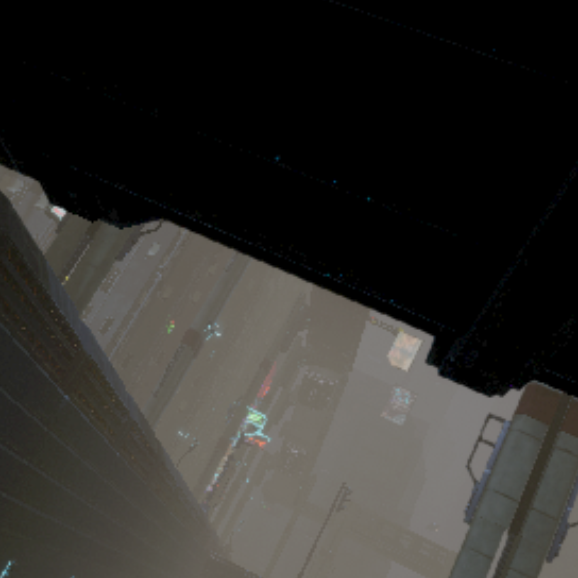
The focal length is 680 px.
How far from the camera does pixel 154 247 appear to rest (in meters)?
45.7

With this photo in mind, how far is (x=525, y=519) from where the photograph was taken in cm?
1898

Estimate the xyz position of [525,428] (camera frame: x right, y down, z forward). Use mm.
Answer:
(6998, 4227, 20177)

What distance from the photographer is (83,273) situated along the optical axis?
73.7ft

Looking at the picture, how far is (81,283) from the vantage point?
73.0ft

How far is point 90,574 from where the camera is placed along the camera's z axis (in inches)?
973

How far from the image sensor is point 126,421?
22661mm

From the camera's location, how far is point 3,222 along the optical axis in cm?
1306

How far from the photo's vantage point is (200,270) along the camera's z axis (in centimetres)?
5361

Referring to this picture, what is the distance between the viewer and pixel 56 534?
19342 mm
